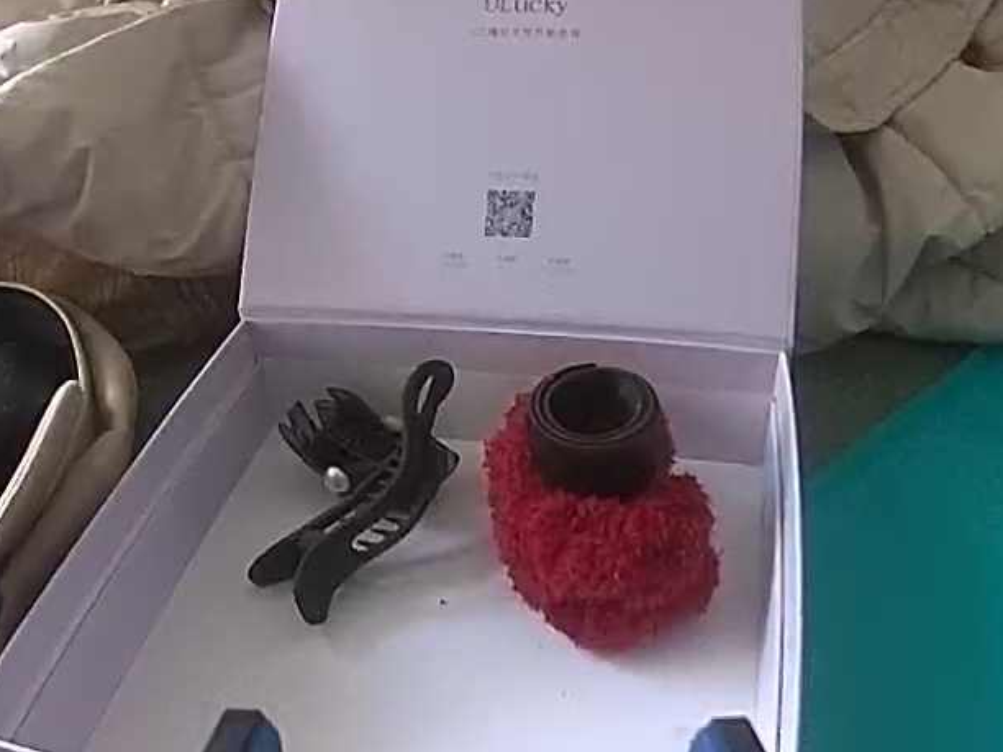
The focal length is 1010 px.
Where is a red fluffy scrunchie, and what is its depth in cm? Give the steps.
Location: (612, 577)
Endpoints: (487, 491), (712, 595)
Size in pixels = sqrt((712 - 487)**2 + (595 - 491)**2) = 248 px
Real size ~ 8.3 cm
Depth = focal length * real size / size in pixels = 1010 * 8.3 / 248 = 33.8 cm
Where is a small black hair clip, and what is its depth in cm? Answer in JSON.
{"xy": [384, 495], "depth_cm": 35.2}
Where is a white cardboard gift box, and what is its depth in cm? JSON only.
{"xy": [530, 110], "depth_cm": 38.4}
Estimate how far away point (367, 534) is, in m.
0.36
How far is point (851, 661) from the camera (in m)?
0.33
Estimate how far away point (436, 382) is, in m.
0.39
